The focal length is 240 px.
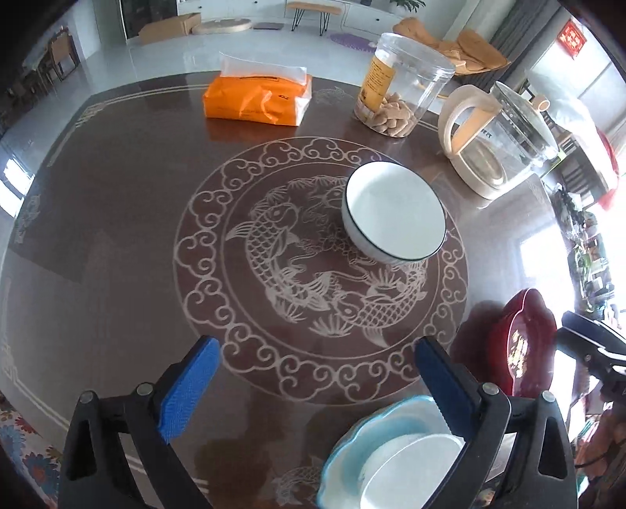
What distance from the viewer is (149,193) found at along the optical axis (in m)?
0.235

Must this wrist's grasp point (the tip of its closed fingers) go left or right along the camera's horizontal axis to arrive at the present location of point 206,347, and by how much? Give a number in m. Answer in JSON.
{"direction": "left", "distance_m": 0.049}

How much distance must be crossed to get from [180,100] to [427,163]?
16.80 inches

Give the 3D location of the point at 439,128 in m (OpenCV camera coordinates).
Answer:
(0.191, -0.218, 0.290)

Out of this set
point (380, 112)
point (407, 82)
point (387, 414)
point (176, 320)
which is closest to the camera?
point (387, 414)

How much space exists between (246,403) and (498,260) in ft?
1.319

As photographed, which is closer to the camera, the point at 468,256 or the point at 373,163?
the point at 373,163

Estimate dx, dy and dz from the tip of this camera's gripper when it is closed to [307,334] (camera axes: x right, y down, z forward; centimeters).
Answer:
(-0.8, 2.8, 9.7)

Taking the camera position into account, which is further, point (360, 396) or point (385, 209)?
point (385, 209)

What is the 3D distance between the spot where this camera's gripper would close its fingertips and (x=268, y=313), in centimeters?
10.6

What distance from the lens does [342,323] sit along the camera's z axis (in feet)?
0.775

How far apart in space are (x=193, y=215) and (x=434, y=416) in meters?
0.323

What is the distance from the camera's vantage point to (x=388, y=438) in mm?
167

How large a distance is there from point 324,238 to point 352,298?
0.071 m

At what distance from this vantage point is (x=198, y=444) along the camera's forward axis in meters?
0.173

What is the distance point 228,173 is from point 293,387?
0.248 meters

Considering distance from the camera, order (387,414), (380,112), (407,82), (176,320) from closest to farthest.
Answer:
(387,414) < (176,320) < (407,82) < (380,112)

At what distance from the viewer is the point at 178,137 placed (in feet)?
0.865

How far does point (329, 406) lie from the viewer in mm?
210

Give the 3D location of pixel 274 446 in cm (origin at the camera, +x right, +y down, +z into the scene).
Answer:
(-4.1, 17.4, 18.8)

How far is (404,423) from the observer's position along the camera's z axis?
0.175 metres

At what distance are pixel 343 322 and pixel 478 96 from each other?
347 millimetres

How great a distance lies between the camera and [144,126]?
0.855 feet

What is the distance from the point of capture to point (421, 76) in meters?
0.226

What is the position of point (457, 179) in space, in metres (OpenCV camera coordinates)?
(0.240, -0.153, 0.338)

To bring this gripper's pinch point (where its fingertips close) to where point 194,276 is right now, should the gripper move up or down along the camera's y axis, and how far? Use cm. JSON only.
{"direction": "up", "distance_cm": 2.8}

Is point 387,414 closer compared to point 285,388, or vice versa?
point 387,414
